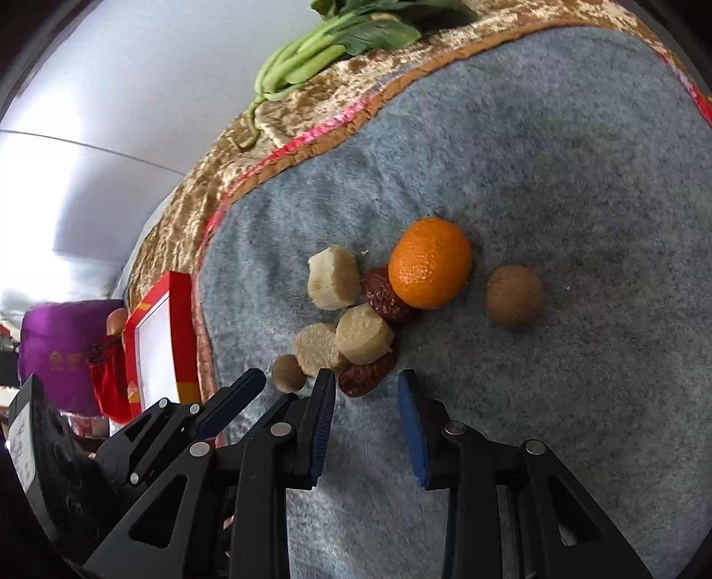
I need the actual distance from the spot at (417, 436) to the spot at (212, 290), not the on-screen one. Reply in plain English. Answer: The Euclidean distance from the spot at (417, 436) to the spot at (212, 290) measures 18.8 centimeters.
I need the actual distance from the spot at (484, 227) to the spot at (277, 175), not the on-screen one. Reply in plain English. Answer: The Euclidean distance from the spot at (484, 227) to the spot at (277, 175) measures 13.3 centimeters.
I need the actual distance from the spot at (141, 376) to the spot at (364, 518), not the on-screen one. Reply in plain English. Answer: The Euclidean distance from the spot at (141, 376) to the spot at (364, 518) measures 44.6 centimeters.
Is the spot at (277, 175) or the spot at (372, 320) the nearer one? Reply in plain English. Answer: Measured from the camera, the closer of the spot at (277, 175) and the spot at (372, 320) is the spot at (372, 320).
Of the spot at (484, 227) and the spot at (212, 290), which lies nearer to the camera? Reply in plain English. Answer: Of the spot at (484, 227) and the spot at (212, 290), the one in front from the camera's view is the spot at (484, 227).
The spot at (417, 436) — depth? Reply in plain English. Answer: In this image, the depth of the spot at (417, 436) is roughly 7.9 centimeters.
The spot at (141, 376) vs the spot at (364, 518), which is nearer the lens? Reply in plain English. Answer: Looking at the spot at (141, 376) and the spot at (364, 518), the camera sits closer to the spot at (364, 518).
